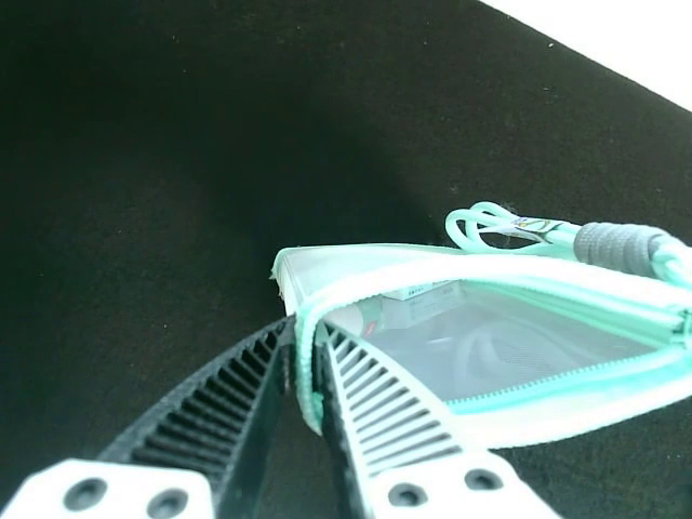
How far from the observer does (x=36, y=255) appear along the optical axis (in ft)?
0.877

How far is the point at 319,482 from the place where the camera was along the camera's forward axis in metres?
0.270

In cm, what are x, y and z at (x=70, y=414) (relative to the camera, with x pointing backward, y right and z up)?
(-26.2, -14.7, -8.0)

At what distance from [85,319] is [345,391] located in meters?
0.214

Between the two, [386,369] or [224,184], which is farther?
[224,184]

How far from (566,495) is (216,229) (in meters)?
0.250

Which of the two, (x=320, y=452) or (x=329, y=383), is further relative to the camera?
(x=320, y=452)

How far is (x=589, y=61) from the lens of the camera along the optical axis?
0.988ft

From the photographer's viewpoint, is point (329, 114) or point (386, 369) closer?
point (386, 369)

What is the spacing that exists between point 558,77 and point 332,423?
277mm

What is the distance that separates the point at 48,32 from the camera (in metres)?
0.275

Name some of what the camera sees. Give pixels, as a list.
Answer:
- unzipped pouch (492, 342)

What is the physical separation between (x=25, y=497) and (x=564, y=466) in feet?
0.940

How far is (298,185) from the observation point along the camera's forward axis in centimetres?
28.0

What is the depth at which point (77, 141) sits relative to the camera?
0.273 m

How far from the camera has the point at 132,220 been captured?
0.272 meters

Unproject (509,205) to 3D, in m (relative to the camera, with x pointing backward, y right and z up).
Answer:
(-0.290, 0.097, 0.035)

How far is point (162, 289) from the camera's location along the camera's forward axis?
0.889 ft
